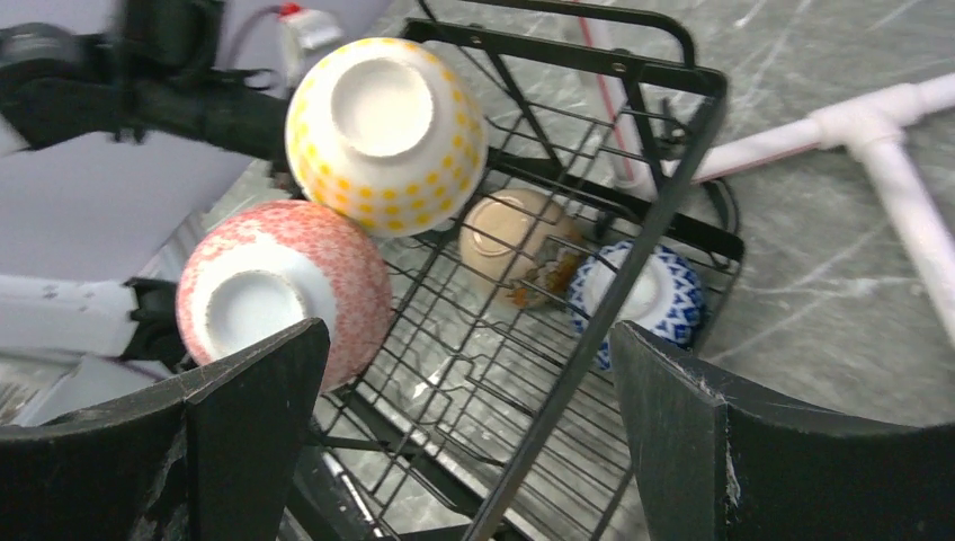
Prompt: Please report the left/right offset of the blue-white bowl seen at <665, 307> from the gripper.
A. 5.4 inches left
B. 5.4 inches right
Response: B.

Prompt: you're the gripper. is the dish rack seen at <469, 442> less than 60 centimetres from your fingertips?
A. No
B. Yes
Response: B.

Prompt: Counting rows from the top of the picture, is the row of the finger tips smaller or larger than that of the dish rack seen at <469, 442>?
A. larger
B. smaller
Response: B.

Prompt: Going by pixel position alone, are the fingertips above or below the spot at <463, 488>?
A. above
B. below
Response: A.

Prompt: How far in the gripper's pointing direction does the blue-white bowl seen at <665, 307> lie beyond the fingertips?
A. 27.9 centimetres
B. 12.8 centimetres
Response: B.

